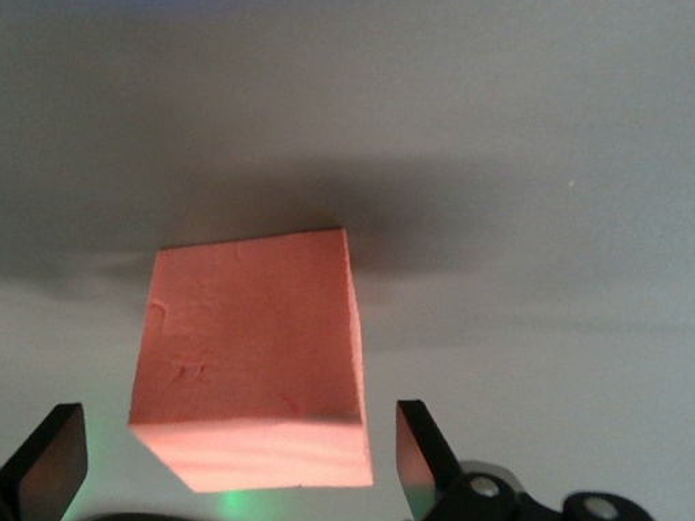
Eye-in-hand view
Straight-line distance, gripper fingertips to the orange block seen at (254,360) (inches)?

~1.4 inches

